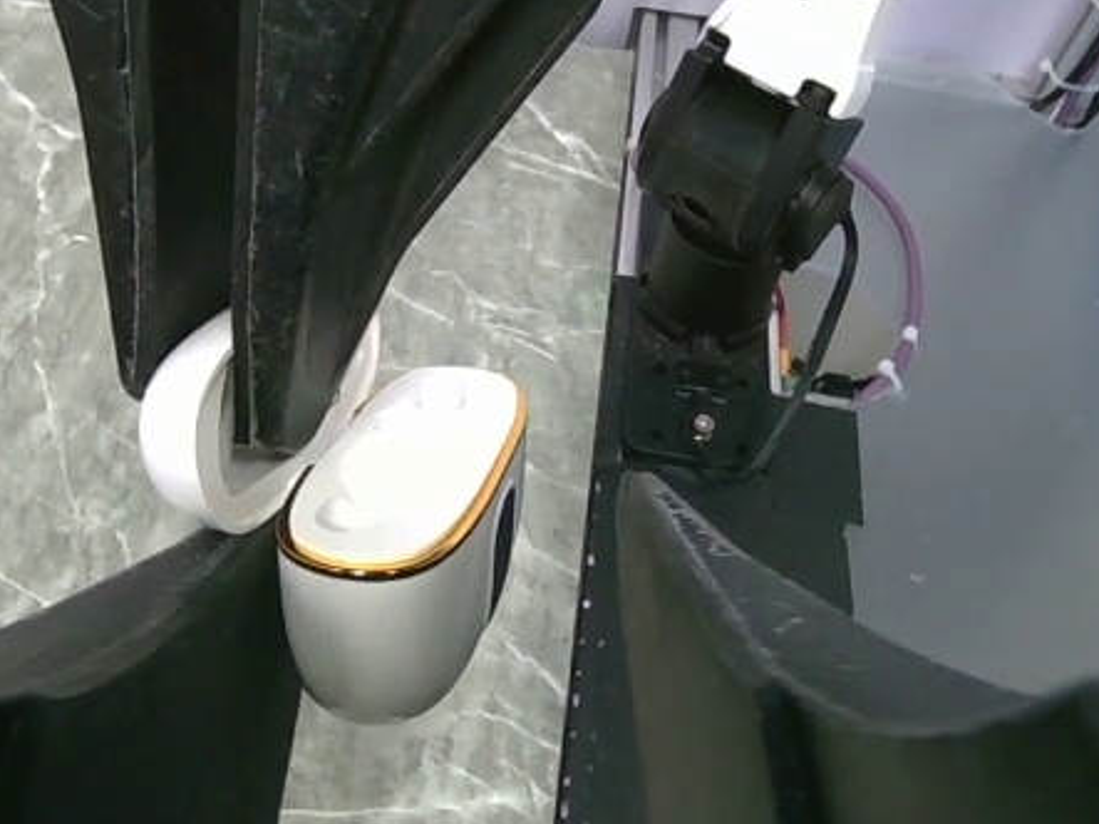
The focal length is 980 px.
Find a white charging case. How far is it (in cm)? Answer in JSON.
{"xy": [395, 532], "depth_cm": 10.8}
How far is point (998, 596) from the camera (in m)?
0.422
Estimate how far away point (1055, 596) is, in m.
0.425
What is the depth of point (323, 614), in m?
0.106
